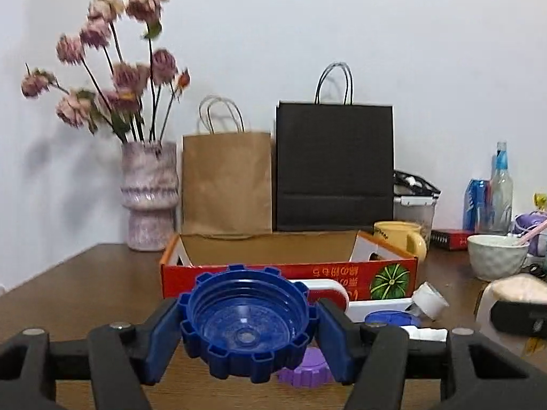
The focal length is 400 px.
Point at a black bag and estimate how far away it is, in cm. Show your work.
Position in the image: (333, 150)
Edges: (275, 146), (393, 146)
Apparent span = 393 - 275 = 118 px
True span ~ 25.5 cm
Depth = focal length * true span / apparent span = 400 * 25.5 / 118 = 86.4 cm
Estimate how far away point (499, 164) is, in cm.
87.9
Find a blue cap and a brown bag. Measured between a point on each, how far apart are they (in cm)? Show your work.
Blue cap: pixel (250, 324), depth ~ 14.2 cm
Brown bag: pixel (226, 189), depth ~ 87.9 cm
Offset across the image ~ 10.1 cm
Depth offset = 87.9 - 14.2 = 73.7 cm
Straight-line distance = sqrt(offset across the image**2 + depth offset**2) = sqrt(10.1**2 + 73.7**2) = 74.4 cm
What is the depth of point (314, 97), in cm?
91.9
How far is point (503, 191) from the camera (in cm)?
86.7
